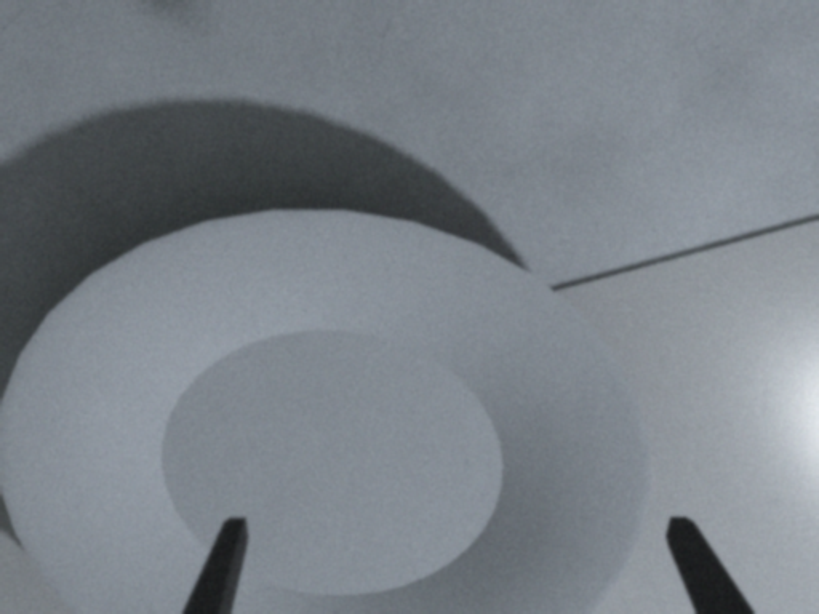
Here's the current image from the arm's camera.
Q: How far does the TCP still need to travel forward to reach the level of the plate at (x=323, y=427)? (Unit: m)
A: 0.067 m
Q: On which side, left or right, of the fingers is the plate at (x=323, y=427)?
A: Left
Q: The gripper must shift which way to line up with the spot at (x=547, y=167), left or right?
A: Right
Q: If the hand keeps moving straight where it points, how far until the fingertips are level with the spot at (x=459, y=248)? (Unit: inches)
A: 2.1 in
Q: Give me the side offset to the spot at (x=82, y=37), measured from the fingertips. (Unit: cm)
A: Left: 7.7 cm
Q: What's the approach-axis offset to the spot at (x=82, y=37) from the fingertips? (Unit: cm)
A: 7.4 cm
